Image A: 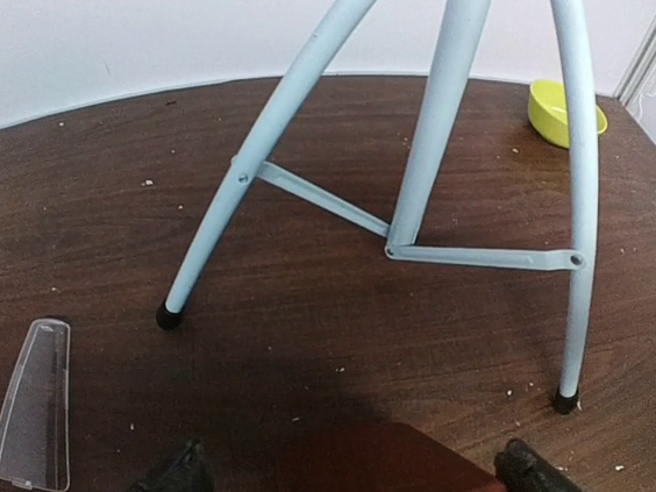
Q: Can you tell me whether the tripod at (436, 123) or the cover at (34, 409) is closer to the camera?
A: the tripod
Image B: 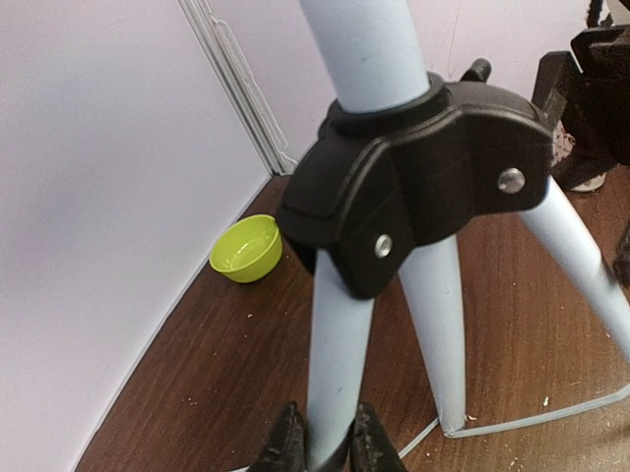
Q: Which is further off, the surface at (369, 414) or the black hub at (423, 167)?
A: the surface at (369, 414)
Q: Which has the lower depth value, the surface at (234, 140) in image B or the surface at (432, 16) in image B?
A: the surface at (432, 16) in image B
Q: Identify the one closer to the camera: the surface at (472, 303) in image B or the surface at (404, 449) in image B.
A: the surface at (404, 449) in image B
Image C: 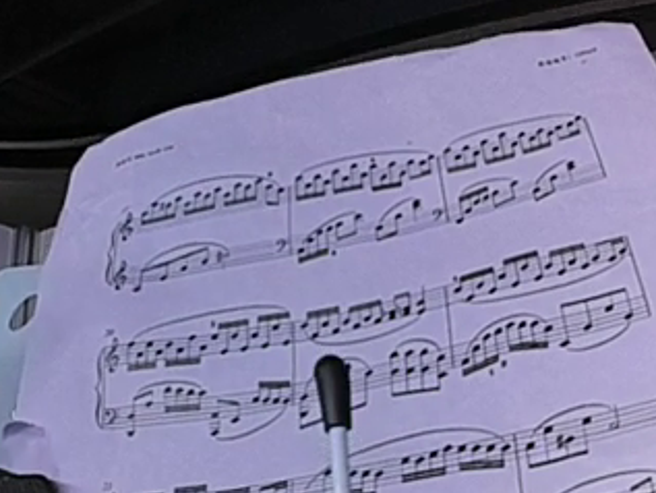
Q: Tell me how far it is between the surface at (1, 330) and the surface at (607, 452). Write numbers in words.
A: twenty-seven centimetres
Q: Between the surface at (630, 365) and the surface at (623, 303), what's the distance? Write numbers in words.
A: two centimetres
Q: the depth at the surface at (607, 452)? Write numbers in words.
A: thirteen centimetres
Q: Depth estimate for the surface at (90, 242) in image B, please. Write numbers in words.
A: forty centimetres
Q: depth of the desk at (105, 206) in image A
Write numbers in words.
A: thirty-five centimetres
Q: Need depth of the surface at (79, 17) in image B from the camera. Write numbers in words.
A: thirty-three centimetres
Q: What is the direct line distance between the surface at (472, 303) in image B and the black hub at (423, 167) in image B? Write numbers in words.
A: thirty-one centimetres
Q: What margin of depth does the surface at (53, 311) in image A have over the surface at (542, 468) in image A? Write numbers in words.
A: twenty-two centimetres
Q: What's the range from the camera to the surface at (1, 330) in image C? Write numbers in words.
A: thirty centimetres
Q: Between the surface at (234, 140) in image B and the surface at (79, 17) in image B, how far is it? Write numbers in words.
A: thirty-nine centimetres
